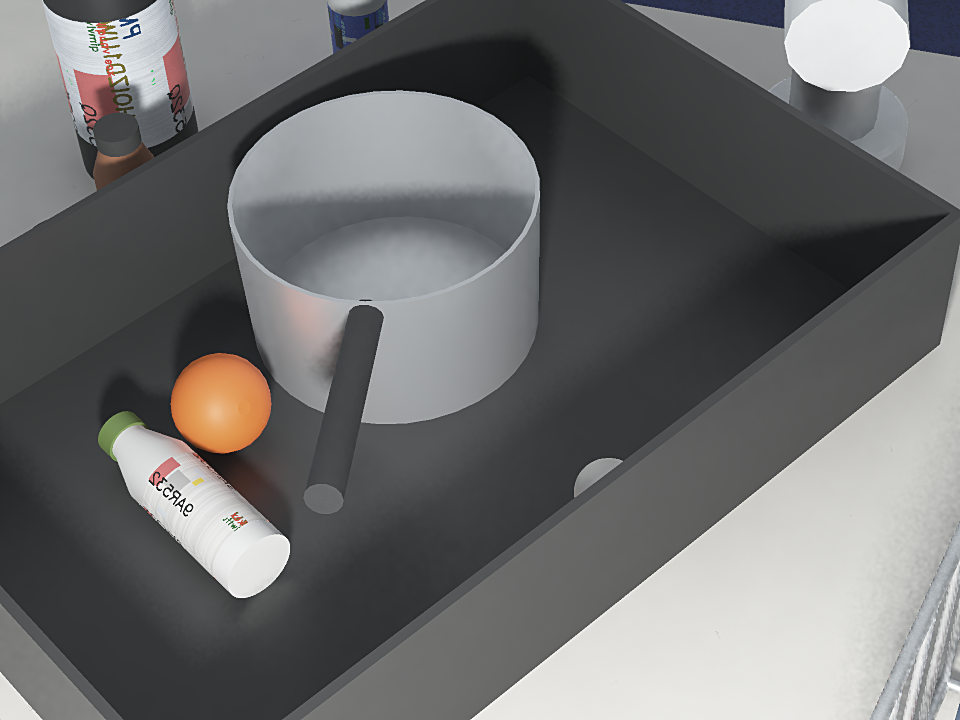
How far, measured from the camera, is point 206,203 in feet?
4.36

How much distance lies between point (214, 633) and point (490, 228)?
1.199 feet

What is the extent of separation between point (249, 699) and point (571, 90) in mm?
558

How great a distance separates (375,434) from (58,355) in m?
0.23

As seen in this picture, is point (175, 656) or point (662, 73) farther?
point (662, 73)

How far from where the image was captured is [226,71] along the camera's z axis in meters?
1.53

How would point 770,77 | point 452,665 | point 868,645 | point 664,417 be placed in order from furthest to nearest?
point 770,77, point 664,417, point 868,645, point 452,665

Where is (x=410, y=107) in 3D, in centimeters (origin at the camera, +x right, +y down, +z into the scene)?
(-4.7, -17.1, 132.5)

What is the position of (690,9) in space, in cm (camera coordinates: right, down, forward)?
(31.7, -52.7, 294.9)

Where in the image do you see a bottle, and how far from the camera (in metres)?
(196,506), 1.176 metres

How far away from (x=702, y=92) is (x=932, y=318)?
22.3 centimetres

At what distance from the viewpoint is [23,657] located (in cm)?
107.7

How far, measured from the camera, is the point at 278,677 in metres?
1.15

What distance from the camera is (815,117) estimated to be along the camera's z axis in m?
1.38

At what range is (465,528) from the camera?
1.21 meters

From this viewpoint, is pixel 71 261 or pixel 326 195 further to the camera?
pixel 326 195

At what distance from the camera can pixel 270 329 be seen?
1255 millimetres

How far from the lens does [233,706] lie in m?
1.13
